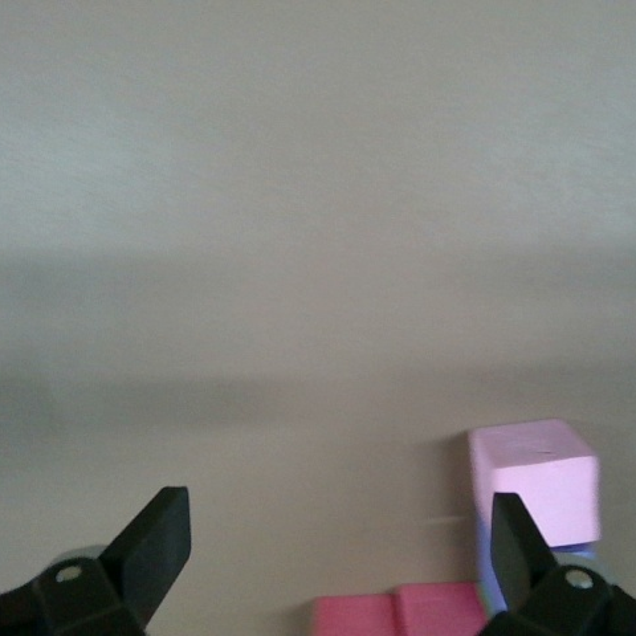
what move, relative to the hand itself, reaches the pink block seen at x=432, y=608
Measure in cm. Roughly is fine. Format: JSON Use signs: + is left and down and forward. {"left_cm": -5, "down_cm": 16, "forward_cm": 19}
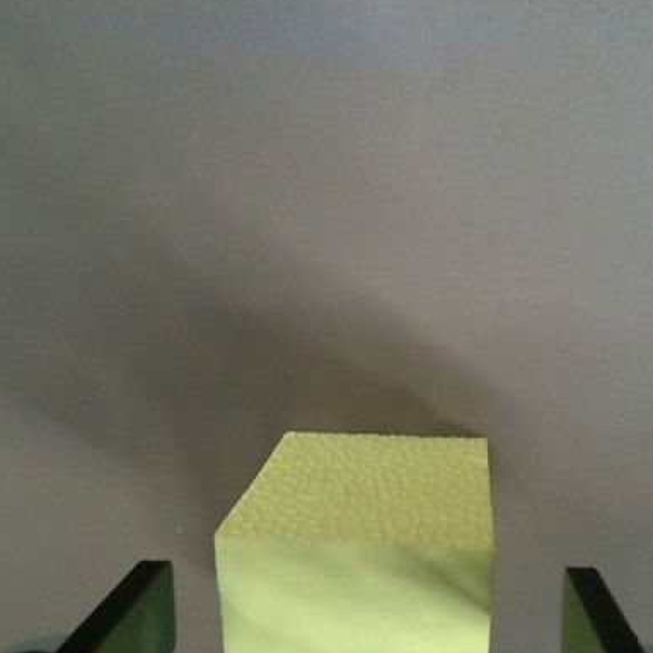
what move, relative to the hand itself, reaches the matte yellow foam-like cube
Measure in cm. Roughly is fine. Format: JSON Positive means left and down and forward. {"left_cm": 0, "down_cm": -2, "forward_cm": -3}
